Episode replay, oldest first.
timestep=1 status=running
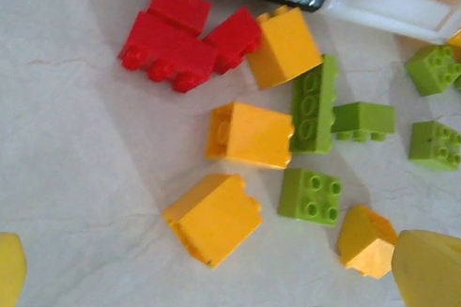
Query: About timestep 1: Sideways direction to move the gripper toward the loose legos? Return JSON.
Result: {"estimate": "right"}
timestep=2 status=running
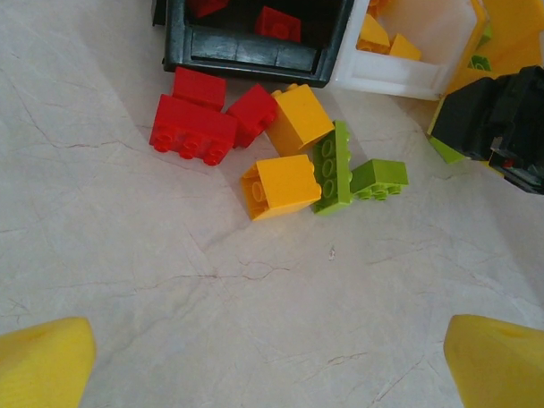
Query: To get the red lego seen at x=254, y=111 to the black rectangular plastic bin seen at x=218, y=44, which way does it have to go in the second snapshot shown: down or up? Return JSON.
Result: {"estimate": "up"}
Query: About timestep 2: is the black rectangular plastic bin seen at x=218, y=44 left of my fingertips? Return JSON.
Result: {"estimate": true}
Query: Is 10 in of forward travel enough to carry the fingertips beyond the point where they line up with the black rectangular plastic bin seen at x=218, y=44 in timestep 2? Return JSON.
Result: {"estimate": true}
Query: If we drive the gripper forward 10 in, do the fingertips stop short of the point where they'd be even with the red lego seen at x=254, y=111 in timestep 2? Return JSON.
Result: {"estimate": false}
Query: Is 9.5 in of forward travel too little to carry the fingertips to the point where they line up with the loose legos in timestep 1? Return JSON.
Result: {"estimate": false}
